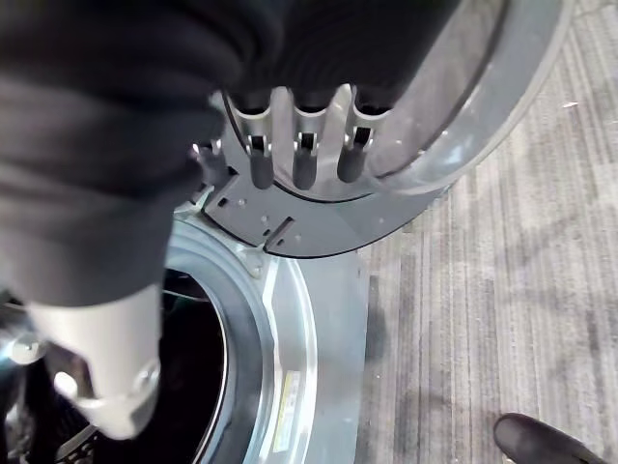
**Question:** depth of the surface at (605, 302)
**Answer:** 17.5 inches.

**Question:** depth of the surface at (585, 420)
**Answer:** 16.5 inches.

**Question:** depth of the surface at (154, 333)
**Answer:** 3.1 inches.

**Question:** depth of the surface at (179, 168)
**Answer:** 2.4 inches.

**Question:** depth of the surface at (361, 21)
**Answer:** 2.5 inches.

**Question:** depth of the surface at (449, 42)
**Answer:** 6.2 inches.

